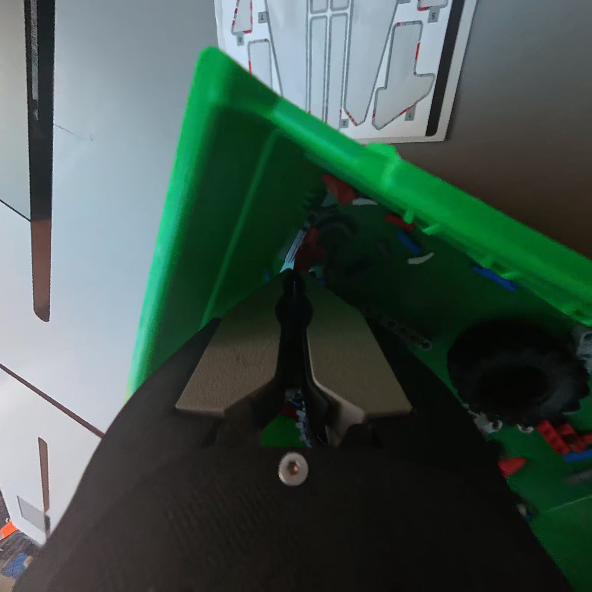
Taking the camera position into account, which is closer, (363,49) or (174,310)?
(174,310)

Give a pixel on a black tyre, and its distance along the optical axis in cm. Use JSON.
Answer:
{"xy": [493, 348], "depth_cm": 13.0}

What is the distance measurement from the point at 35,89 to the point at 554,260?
27.7 centimetres

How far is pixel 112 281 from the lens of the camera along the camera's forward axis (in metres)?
0.22

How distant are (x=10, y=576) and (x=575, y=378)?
7.05 metres

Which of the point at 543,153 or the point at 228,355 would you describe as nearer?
the point at 228,355

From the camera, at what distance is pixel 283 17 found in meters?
0.11

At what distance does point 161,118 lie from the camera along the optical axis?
14.7 cm

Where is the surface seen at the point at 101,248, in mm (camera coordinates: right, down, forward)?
(-159, -39, 203)

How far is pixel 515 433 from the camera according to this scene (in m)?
0.17

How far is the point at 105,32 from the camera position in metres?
0.14

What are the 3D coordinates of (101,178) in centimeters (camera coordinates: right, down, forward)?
(-13.7, -8.3, 17.5)

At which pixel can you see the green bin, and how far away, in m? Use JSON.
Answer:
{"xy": [320, 134], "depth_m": 0.056}

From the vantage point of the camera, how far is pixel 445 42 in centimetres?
10.2

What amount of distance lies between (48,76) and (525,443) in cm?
38.9

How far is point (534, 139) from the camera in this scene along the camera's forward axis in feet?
0.35

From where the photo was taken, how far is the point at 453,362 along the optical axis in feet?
0.48

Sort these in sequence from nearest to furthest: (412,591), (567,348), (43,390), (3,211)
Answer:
(412,591) < (567,348) < (3,211) < (43,390)

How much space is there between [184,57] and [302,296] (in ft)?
0.46
